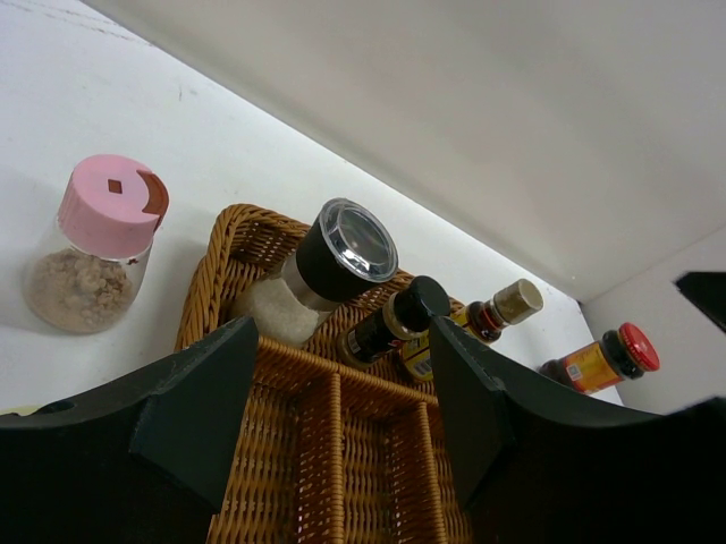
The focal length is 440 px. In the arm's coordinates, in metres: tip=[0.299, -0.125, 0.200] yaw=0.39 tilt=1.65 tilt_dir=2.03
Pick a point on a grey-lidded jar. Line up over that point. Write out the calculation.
Grey-lidded jar: at (346, 254)
Where the gripper would land: (152, 487)
Offset right in the picture ~ 0.034 m
Offset up in the picture ~ 0.102 m
Picture right, in the arm's axes = (cos(yaw), sin(yaw)) = (cos(0.39), sin(0.39)) = (0.925, 0.380)
Picture up, in the arm's axes = (-sin(yaw), cos(yaw)) = (-0.380, 0.925)
Move = offset right * picture right + offset up * picture up = 0.034 * (0.925, 0.380) + 0.102 * (-0.380, 0.925) = (-0.007, 0.107) m
Target = tip + move = (0.299, -0.125) + (-0.007, 0.107) = (0.292, -0.018) m
Distance to move = sqrt((-0.007)**2 + 0.107**2) = 0.107 m
Lined up before the move (within 0.02 m)? 0.107 >= 0.02, so no
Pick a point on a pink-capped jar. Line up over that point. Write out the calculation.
Pink-capped jar: at (86, 269)
Where the gripper would land: (152, 487)
Offset right in the picture ~ -0.084 m
Offset up in the picture ~ 0.079 m
Picture right, in the arm's axes = (cos(yaw), sin(yaw)) = (cos(0.39), sin(0.39)) = (0.925, 0.380)
Picture up, in the arm's axes = (-sin(yaw), cos(yaw)) = (-0.380, 0.925)
Move = offset right * picture right + offset up * picture up = -0.084 * (0.925, 0.380) + 0.079 * (-0.380, 0.925) = (-0.108, 0.041) m
Target = tip + move = (0.299, -0.125) + (-0.108, 0.041) = (0.191, -0.084) m
Distance to move = sqrt((-0.108)**2 + 0.041**2) = 0.116 m
Lined up before the move (within 0.02 m)? 0.116 >= 0.02, so no
